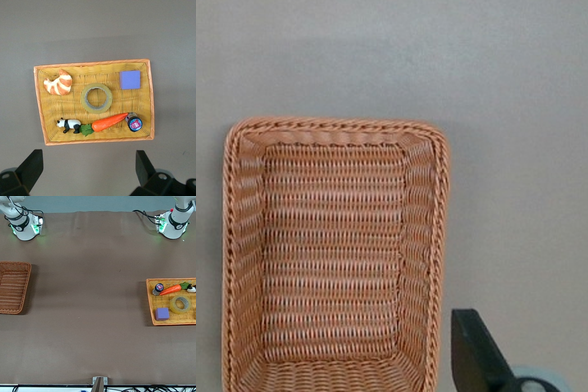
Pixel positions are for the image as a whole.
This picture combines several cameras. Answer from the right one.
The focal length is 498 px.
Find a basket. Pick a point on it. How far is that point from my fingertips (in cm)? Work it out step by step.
Where the fingertips would meet: at (305, 319), depth ~ 16.4 cm
Basket: at (237, 266), depth ~ 55.4 cm
Ahead = object depth - fingertip depth = 55.4 - 16.4 = 39.0 cm
Right of the fingertips ~ -10.2 cm
Down from the fingertips ~ 8.2 cm
Total distance = sqrt(ahead**2 + right**2 + down**2) = sqrt(39.0**2 + (-10.2)**2 + 8.2**2) = 41.1 cm
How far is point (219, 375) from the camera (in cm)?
61.9
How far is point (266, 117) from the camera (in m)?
0.539
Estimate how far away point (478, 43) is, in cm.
59.0
